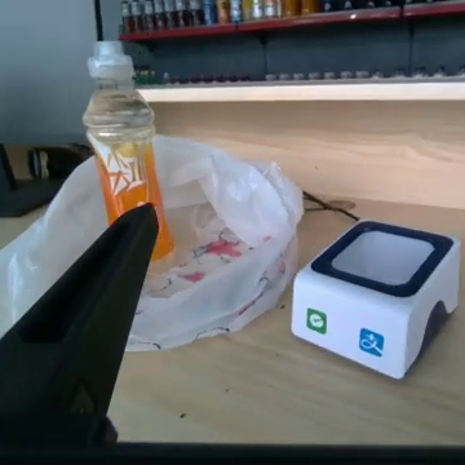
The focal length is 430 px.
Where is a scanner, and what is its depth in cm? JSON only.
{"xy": [381, 304], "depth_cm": 28.2}
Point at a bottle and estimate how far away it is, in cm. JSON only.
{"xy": [123, 155], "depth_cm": 41.5}
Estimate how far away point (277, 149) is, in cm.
68.8
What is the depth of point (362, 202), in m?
0.638
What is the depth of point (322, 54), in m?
1.865
